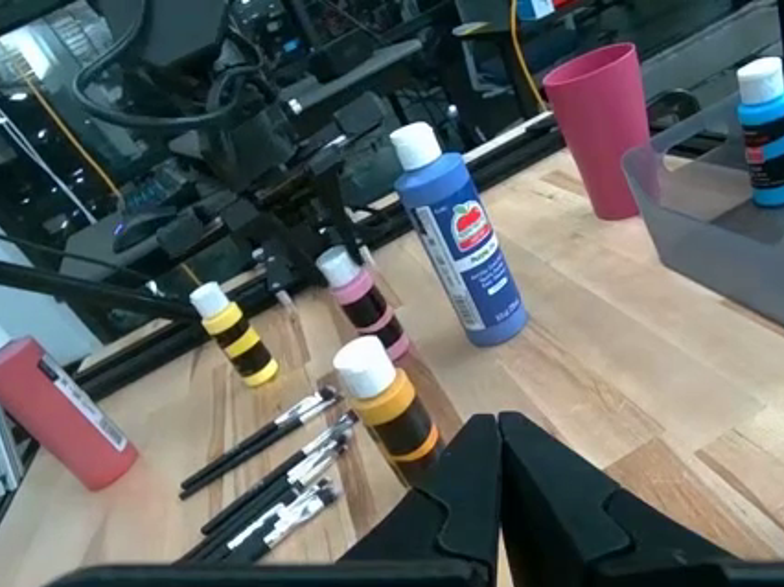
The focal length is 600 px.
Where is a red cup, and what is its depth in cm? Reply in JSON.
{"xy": [593, 85], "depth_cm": 46.1}
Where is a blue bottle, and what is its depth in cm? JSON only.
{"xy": [433, 184], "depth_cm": 38.5}
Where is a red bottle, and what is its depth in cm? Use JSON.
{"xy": [17, 370], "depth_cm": 45.7}
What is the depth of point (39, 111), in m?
3.24
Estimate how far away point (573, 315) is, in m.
0.44
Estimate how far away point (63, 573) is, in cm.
43.4
